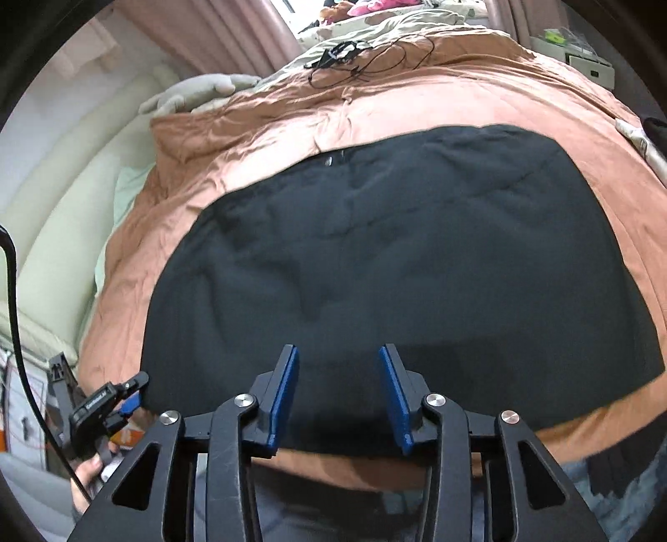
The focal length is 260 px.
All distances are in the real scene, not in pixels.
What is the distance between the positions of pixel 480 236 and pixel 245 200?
0.32 m

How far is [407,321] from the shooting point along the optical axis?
7.99 inches

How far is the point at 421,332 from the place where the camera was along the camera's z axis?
7.60 inches

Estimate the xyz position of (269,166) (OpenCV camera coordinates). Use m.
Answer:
(-0.142, -0.250, 0.489)

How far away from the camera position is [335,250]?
10.28 inches

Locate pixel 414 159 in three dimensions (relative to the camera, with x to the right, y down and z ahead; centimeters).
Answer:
(9.7, -15.9, 28.7)

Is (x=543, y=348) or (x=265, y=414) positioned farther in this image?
(x=543, y=348)

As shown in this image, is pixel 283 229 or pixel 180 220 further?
pixel 180 220

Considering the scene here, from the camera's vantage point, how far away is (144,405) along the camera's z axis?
0.26 m

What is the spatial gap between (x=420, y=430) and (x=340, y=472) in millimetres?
141

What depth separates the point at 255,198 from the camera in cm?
34.8

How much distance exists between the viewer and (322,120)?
0.52 metres

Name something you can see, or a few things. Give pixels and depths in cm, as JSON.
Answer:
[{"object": "brown bedspread", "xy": [270, 136], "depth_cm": 59.7}, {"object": "black garment", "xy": [375, 258], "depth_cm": 23.9}]

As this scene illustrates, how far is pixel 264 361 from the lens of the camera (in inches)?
9.07

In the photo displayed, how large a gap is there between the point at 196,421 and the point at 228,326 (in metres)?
0.21

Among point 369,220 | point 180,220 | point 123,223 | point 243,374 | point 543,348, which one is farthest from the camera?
point 123,223

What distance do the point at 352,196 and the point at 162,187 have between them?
2.989 feet

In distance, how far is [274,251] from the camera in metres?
0.30
